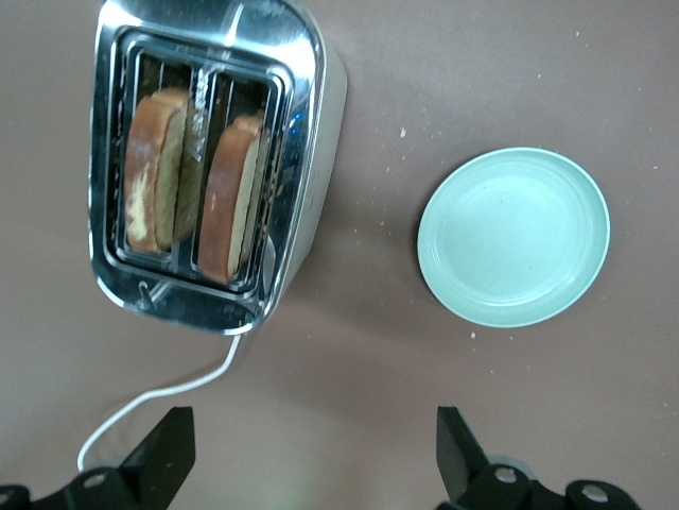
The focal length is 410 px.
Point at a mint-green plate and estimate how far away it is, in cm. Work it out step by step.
Location: (515, 236)
Opposite edges: (418, 237), (609, 237)
Span in the image = 609 − 418 = 191 px
Real span ≈ 19.8 cm
Depth = focal length × real span / span in the image = 410 × 19.8 / 191 = 42.5 cm
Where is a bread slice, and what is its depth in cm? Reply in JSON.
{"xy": [234, 164], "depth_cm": 24.0}
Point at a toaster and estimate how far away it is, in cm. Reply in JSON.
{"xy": [244, 55], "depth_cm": 25.5}
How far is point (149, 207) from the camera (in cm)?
24.8
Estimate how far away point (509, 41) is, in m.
0.399
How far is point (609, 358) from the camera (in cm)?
49.5
